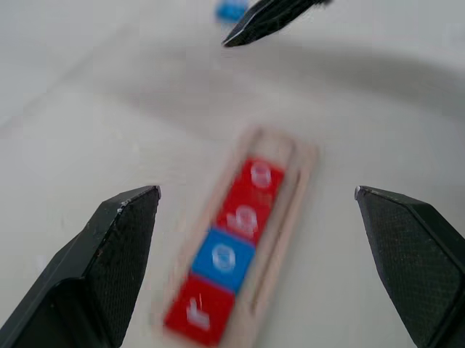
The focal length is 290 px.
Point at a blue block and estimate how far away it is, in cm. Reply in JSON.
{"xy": [223, 257], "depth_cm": 17.4}
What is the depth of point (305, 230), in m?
0.199
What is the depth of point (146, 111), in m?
0.244
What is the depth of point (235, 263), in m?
0.172
